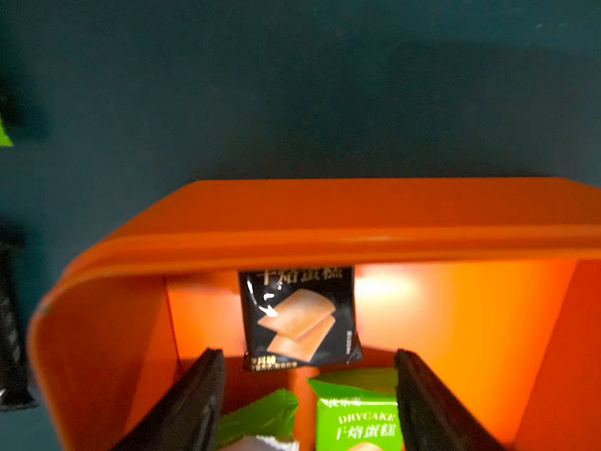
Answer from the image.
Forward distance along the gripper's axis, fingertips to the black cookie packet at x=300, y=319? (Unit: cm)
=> 1.1 centimetres
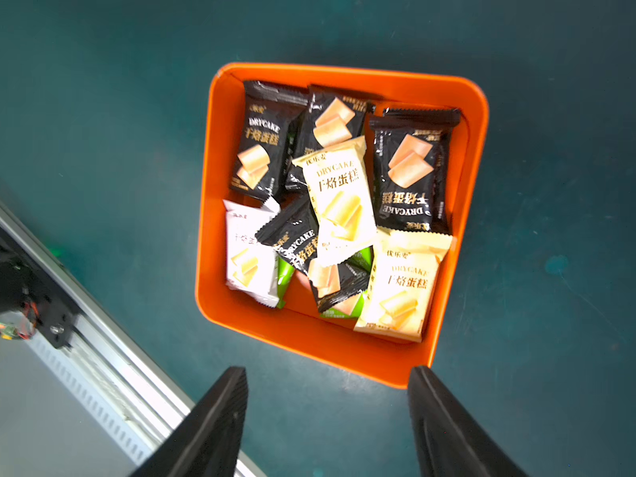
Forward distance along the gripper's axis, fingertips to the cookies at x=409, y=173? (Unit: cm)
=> 12.4 centimetres
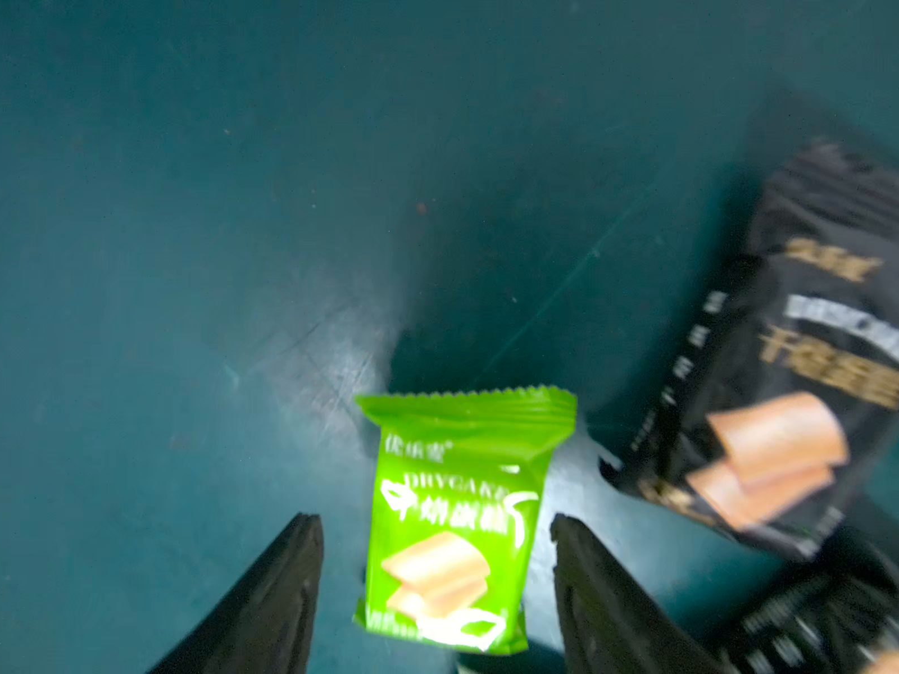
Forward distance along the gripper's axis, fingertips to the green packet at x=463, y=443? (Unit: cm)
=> 0.8 centimetres
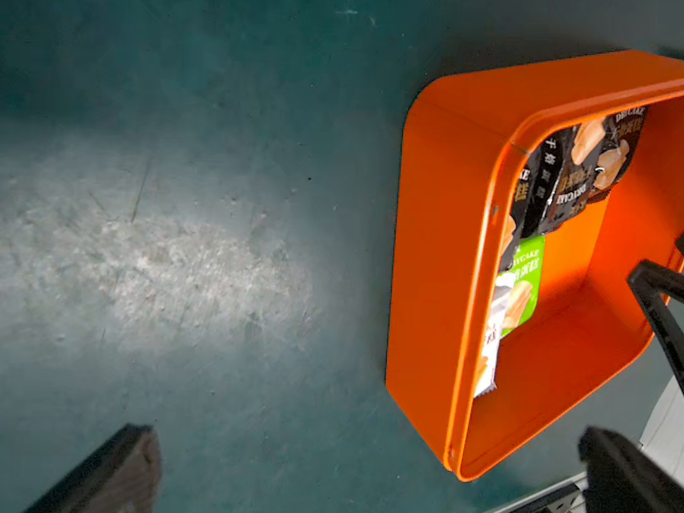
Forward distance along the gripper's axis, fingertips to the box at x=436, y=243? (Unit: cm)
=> 9.5 centimetres
